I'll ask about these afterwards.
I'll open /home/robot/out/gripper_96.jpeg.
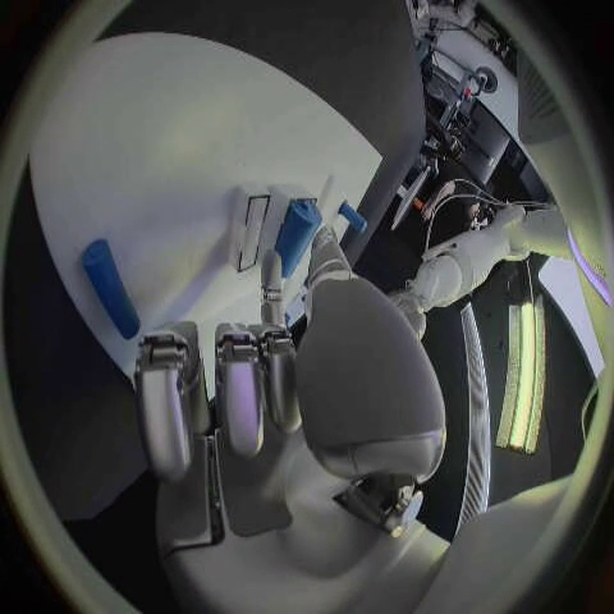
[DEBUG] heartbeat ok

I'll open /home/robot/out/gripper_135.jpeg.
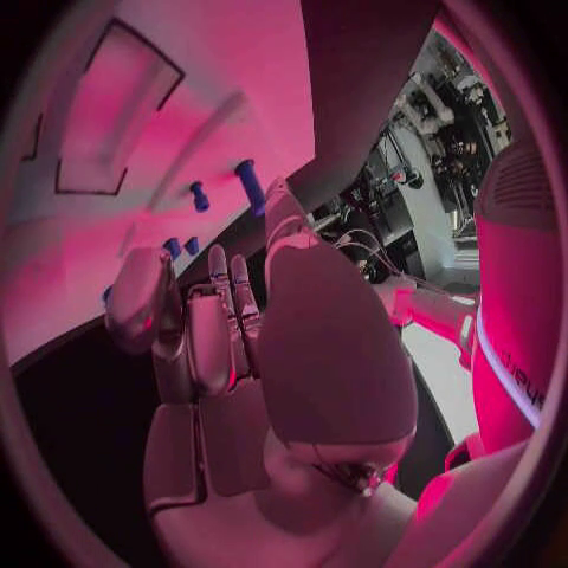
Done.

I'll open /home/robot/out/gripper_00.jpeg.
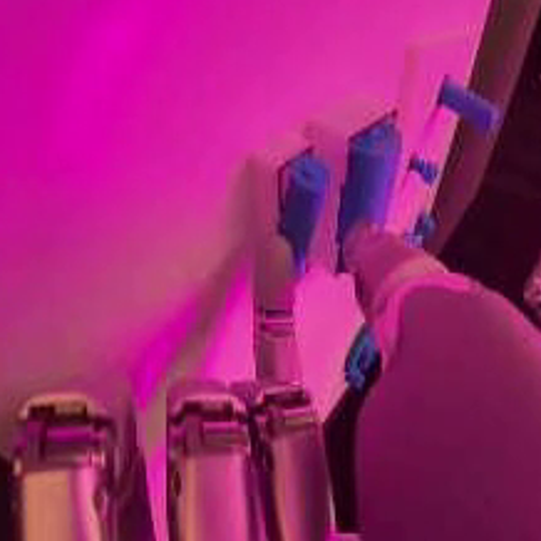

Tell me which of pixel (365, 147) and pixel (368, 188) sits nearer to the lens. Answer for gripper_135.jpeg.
Pixel (365, 147)
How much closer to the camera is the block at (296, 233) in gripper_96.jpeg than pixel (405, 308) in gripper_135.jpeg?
27 centimetres
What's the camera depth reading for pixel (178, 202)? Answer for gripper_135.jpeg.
12 centimetres
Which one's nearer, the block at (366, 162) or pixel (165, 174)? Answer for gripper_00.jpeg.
Pixel (165, 174)
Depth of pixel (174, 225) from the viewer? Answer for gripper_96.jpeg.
8 centimetres
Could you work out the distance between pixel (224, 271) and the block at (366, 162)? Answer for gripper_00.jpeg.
7 centimetres
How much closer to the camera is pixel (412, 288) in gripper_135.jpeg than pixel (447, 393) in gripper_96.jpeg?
81 centimetres
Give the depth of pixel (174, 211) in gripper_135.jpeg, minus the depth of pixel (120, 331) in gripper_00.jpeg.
2 centimetres
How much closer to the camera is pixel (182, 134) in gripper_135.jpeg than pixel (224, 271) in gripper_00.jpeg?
6 centimetres
